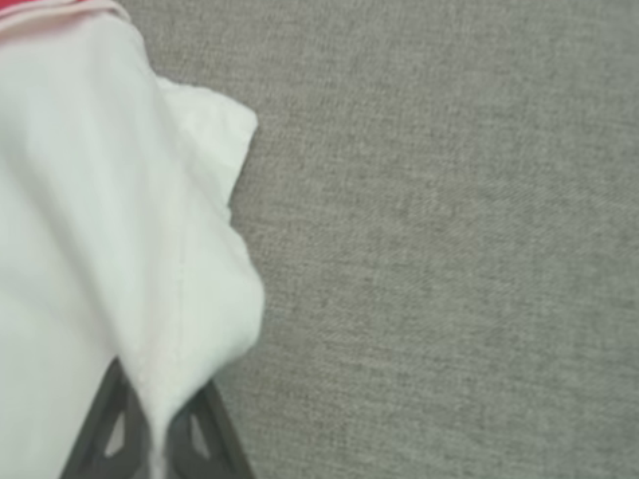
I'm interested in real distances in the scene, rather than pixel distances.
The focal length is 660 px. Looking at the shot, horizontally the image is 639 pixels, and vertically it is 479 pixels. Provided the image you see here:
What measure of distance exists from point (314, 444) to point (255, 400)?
0.051 feet

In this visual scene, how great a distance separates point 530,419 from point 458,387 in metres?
0.015

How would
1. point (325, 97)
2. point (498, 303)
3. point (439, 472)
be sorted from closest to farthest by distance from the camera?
point (439, 472) → point (498, 303) → point (325, 97)

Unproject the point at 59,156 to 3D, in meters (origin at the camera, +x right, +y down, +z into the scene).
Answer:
(-0.050, -0.017, 0.123)

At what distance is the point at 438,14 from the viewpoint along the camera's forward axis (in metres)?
0.211

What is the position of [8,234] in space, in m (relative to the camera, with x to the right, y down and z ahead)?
(-0.061, -0.002, 0.123)

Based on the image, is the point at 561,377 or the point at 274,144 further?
the point at 274,144

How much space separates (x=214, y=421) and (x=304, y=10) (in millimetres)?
152

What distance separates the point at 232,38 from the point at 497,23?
74 mm

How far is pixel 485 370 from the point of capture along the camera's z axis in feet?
0.505

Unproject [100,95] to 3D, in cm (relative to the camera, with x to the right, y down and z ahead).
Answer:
(-4.4, -3.0, 13.0)

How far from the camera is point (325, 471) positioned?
0.456ft

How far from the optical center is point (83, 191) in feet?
0.386

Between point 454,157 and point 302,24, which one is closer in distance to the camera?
point 454,157

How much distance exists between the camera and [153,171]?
121 mm

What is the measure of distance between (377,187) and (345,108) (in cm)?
2.6

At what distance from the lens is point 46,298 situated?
0.393ft

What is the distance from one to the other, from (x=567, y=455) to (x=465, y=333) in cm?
3.1

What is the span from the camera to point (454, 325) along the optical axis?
0.159 metres

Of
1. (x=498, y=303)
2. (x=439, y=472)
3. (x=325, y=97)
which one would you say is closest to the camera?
(x=439, y=472)

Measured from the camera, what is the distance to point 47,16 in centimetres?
14.5

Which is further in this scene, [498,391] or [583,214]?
[583,214]

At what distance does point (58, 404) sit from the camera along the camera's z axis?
115mm
